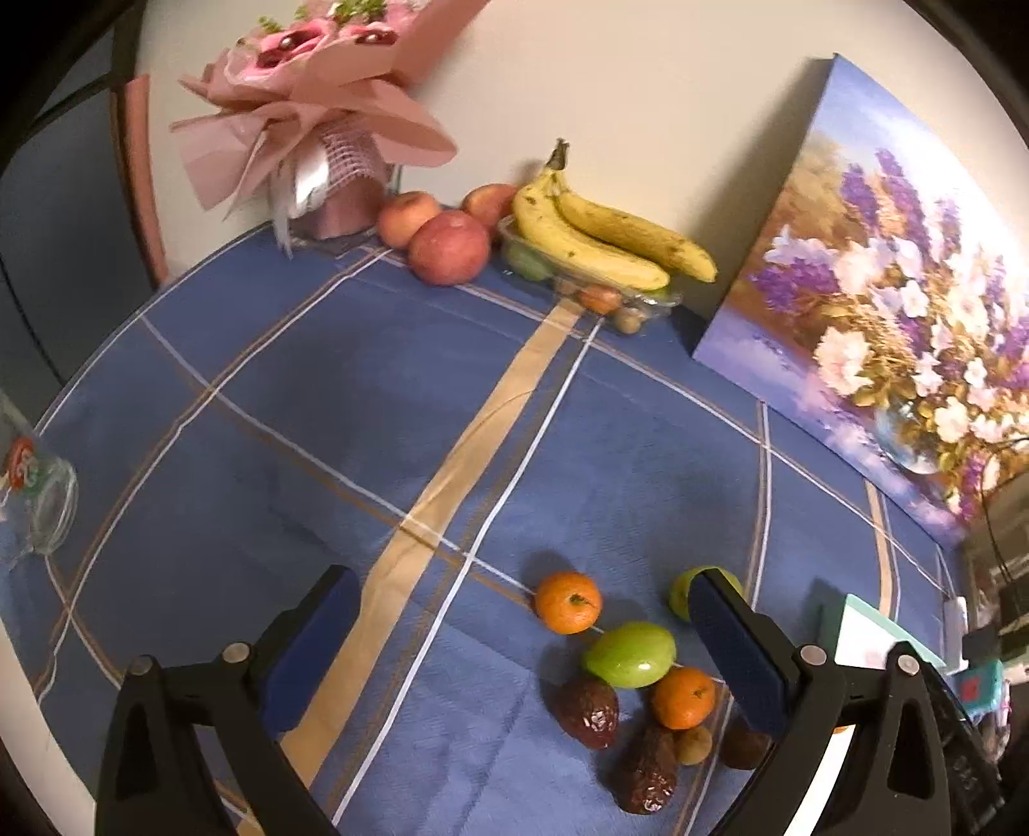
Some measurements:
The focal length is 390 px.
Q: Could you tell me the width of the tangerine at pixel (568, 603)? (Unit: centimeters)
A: 3.5cm
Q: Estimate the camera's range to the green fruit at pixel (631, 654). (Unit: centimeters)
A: 17.7cm
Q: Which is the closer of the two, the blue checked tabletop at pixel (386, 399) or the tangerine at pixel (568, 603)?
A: The tangerine
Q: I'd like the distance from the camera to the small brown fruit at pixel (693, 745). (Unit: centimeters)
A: 16.2cm
